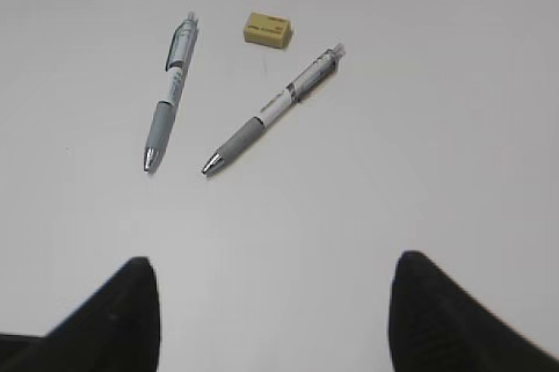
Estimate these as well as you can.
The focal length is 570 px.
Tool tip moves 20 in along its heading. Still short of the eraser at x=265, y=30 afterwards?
No.
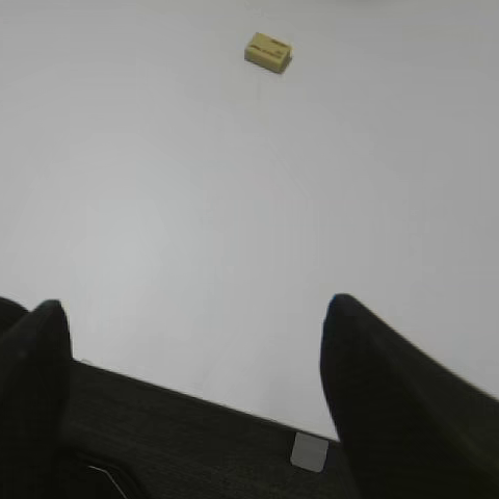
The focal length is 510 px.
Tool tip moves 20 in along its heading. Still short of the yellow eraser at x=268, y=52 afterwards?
No.
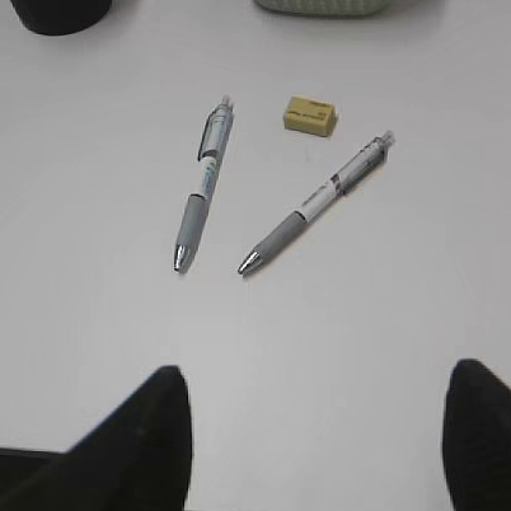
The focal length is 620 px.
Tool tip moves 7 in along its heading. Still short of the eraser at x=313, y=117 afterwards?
Yes.
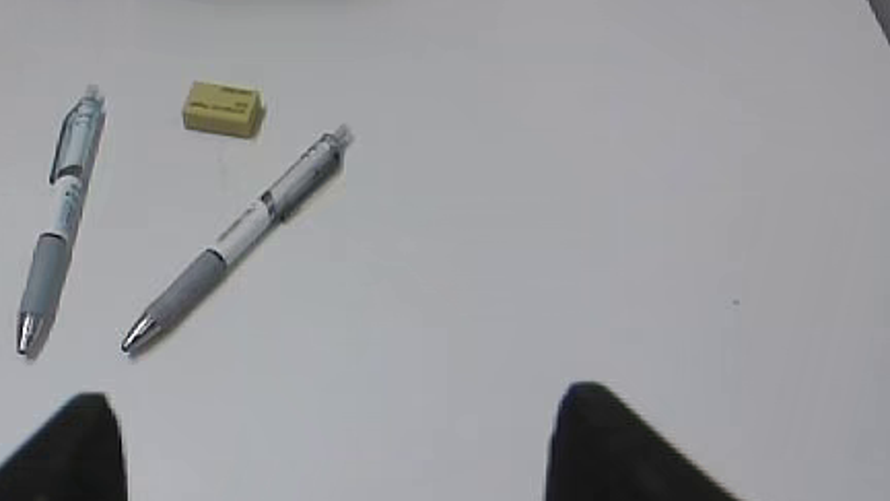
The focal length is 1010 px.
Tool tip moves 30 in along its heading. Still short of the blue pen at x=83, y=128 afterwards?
No.
